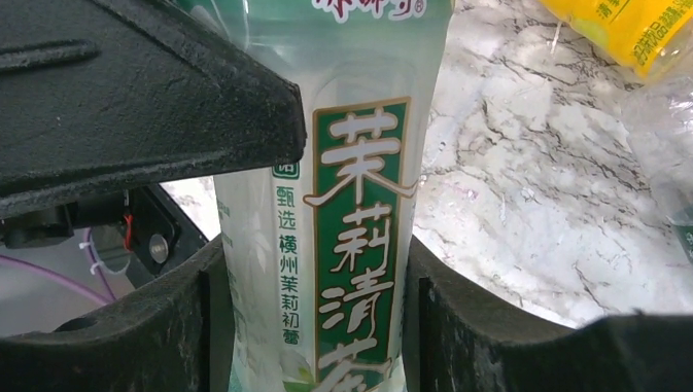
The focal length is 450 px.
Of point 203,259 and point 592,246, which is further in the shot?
point 592,246

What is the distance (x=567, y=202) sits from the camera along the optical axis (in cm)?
26.1

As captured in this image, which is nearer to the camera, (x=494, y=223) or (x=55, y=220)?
(x=494, y=223)

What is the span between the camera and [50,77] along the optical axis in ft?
0.221

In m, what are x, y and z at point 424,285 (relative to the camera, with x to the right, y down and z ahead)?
(0.017, 0.019, 0.097)

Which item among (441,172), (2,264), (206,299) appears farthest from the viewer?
(2,264)

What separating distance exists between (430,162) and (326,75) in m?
0.231

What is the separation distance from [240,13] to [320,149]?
0.091 ft

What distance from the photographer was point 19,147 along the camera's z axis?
71mm

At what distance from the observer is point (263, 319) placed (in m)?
0.105

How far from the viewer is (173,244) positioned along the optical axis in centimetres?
45.1

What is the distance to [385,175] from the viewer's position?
9.3 centimetres

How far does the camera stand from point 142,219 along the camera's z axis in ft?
1.553

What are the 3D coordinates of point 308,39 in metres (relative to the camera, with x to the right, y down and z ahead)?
(-0.007, -0.027, 0.075)

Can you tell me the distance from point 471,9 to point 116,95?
0.843 ft

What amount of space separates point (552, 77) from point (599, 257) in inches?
4.19

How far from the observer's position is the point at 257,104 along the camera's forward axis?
0.244 feet

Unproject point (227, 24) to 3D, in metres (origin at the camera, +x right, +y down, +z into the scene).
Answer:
(-0.021, -0.030, 0.075)

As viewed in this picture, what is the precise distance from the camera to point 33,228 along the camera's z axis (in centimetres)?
38.0

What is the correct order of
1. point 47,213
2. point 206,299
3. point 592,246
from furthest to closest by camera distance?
1. point 47,213
2. point 592,246
3. point 206,299

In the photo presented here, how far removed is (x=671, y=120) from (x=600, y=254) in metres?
0.092

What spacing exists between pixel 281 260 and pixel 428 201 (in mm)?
222

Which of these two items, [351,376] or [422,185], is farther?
[422,185]
